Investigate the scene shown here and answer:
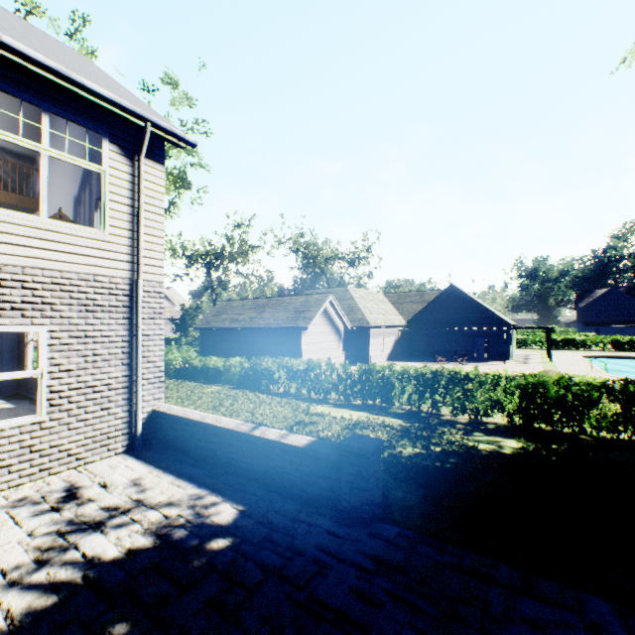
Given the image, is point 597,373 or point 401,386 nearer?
point 401,386

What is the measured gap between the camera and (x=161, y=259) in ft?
23.3

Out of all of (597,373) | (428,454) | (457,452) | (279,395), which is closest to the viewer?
(428,454)

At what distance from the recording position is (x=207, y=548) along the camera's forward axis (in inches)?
142

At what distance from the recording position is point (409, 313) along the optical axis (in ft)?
124

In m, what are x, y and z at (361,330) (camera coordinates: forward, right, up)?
(28.44, 3.95, -1.20)

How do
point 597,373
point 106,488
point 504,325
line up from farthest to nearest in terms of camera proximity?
point 504,325 > point 597,373 > point 106,488

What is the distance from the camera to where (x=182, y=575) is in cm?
321

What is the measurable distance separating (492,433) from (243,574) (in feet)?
31.1

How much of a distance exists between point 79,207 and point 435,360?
91.5 ft

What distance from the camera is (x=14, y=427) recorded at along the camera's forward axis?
5043 mm

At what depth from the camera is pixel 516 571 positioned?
3.23m

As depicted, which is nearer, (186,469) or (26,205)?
(186,469)

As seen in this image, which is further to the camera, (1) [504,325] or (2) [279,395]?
(1) [504,325]

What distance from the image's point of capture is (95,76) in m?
7.29

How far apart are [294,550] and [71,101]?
8.08m

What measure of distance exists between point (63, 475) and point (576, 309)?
97.6m

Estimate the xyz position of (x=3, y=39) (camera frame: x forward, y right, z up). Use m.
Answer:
(4.71, -4.66, 4.13)

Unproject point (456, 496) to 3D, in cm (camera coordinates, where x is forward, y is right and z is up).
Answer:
(503, 221, -284)

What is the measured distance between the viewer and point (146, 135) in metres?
6.59

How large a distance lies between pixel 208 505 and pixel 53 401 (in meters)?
3.39

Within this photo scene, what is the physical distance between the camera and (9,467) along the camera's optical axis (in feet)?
16.4

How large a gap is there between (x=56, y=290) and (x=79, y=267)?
1.86ft
